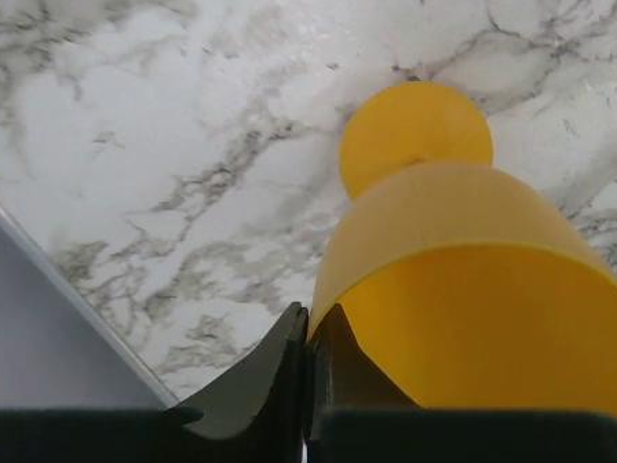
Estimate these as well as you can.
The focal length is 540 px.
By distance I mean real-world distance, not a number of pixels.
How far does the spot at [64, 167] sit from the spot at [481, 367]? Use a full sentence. The vector from the spot at [481, 367] to the spot at [64, 167] has a length of 0.267 m.
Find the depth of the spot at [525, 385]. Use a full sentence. The scene depth at the spot at [525, 385] is 0.160 m.
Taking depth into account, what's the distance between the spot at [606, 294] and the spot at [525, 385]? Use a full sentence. From the spot at [606, 294] to the spot at [525, 385] it is 0.041 m.
